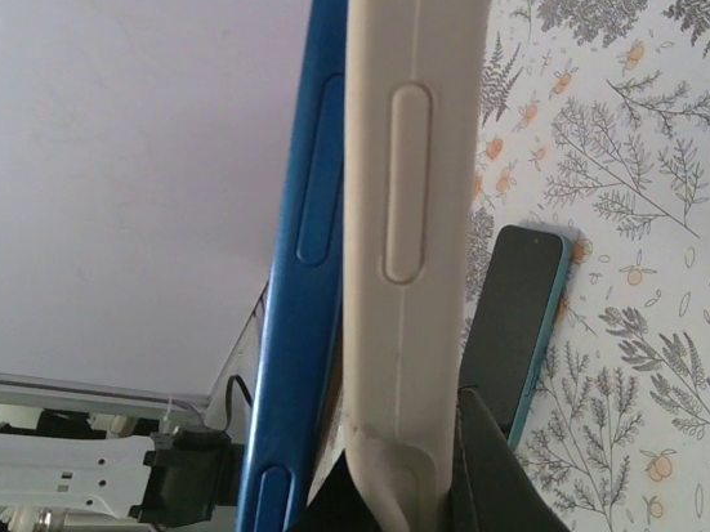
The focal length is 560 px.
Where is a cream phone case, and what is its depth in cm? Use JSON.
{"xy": [415, 146], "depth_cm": 4.8}
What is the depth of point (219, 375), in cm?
91.5
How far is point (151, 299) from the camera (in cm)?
79.8
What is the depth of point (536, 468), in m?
0.33
